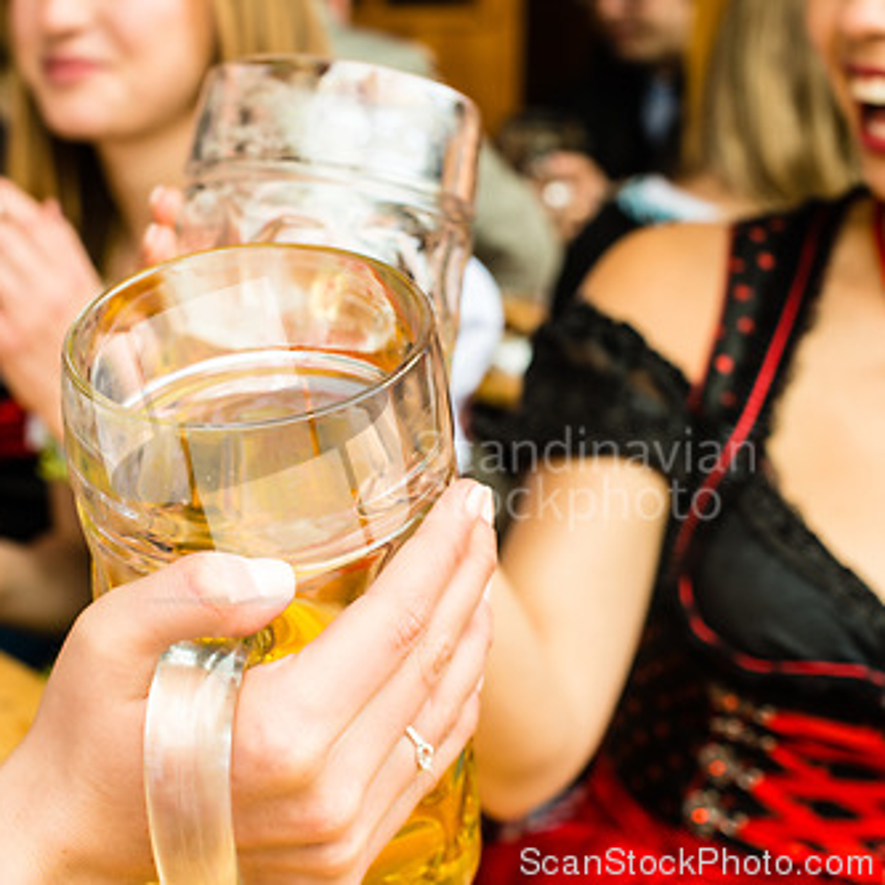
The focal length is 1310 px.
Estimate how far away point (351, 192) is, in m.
0.669
